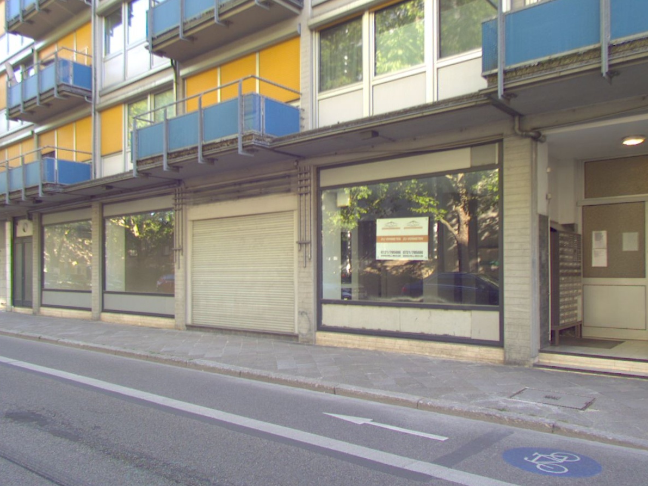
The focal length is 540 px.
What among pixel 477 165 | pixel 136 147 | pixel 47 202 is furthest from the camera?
pixel 47 202

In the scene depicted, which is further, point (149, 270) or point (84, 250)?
point (149, 270)

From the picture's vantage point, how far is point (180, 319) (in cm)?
1285

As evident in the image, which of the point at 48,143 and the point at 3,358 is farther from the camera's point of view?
the point at 48,143

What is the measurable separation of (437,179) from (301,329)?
373 centimetres

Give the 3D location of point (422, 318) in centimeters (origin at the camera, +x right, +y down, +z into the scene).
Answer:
(162, 121, 909)

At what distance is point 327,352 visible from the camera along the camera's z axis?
9467 mm

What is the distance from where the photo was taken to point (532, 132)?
7.90m

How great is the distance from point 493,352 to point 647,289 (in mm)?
3038

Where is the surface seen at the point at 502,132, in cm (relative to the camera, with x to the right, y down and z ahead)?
(261, -158, 827)

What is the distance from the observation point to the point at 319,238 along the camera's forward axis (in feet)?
34.1

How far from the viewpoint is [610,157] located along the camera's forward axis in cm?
969

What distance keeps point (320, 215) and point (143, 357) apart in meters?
4.21

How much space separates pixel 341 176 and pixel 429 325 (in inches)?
122

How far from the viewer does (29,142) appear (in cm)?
1848

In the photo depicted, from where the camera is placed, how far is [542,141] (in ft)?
27.0

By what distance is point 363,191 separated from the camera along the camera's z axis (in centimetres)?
1064

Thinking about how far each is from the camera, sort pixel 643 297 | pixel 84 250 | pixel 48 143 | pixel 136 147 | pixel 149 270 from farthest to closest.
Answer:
1. pixel 149 270
2. pixel 84 250
3. pixel 48 143
4. pixel 136 147
5. pixel 643 297

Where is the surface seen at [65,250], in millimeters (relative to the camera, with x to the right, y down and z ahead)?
(-9094, 240, 18529)

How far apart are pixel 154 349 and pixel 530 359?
6.71 meters

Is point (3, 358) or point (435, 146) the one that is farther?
point (3, 358)

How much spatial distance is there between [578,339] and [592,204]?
2338 millimetres

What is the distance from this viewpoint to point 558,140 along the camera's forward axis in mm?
8649
